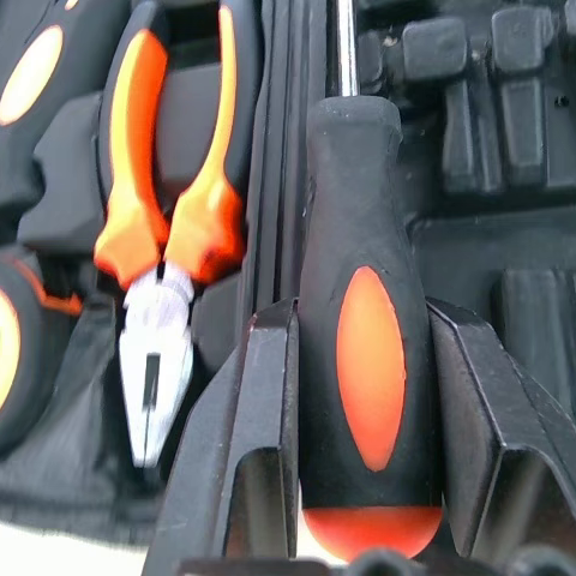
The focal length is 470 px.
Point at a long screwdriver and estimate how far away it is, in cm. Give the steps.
Location: (369, 311)
Edges: (301, 280), (417, 279)
Span in pixels = √((417 - 301)² + (280 - 279)²) = 116 px
True span ≈ 2.0 cm
Depth = focal length · true span / span in pixels = 470 · 2.0 / 116 = 8.1 cm
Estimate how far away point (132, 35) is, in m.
0.16
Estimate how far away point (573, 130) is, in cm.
11.5
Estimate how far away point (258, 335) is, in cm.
7.5
